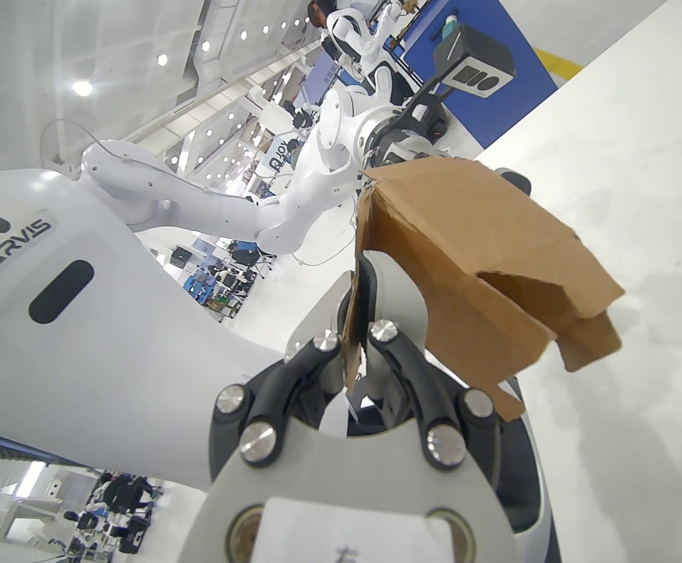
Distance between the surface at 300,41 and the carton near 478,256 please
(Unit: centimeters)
796.6 centimeters
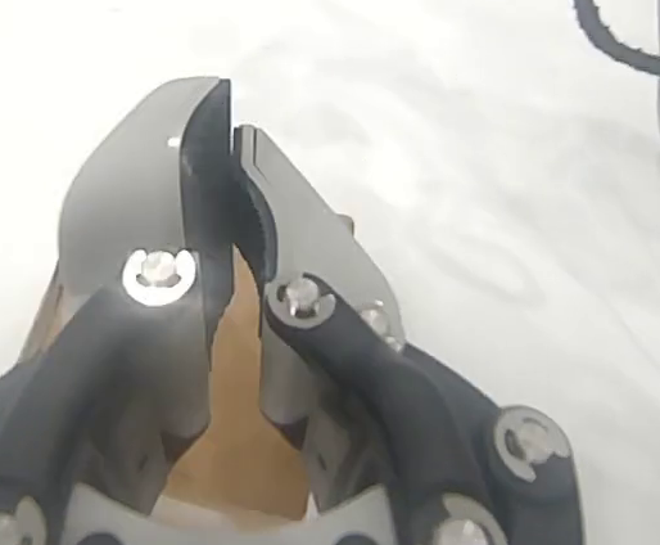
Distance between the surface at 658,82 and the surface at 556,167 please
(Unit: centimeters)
11.1 centimeters
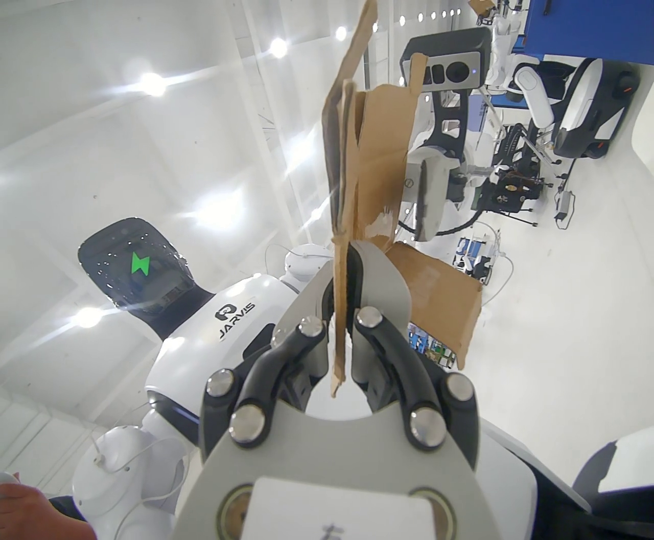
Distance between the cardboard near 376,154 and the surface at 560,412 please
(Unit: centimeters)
213.7 centimeters
